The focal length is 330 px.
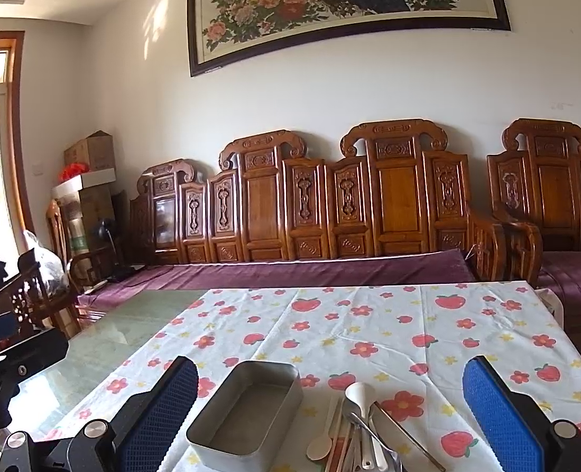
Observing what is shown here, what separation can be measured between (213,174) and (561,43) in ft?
7.03

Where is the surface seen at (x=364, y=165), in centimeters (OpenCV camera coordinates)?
(35.3, -35.1, 154.0)

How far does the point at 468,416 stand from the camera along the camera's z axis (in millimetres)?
377

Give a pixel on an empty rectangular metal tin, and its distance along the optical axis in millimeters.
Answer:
(245, 424), 460 millimeters

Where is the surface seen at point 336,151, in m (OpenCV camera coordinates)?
(0.228, -0.436, 1.632)

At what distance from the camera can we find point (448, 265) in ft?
4.02

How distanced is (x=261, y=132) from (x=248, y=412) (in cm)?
153.6

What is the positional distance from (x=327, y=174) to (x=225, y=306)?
92.3cm

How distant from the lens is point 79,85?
2178mm

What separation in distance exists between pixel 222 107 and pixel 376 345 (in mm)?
1638

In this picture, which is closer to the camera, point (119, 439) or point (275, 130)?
point (119, 439)

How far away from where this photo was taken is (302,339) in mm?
702

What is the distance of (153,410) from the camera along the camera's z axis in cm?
8.2

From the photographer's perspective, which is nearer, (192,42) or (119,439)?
(119,439)

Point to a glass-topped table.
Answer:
(122, 331)

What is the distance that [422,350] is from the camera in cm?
57.4

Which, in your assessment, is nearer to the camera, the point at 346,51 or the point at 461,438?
the point at 461,438

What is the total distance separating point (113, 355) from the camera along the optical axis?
734 millimetres

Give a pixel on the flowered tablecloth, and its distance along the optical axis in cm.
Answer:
(360, 325), 71.5 cm

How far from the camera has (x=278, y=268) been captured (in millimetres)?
1546
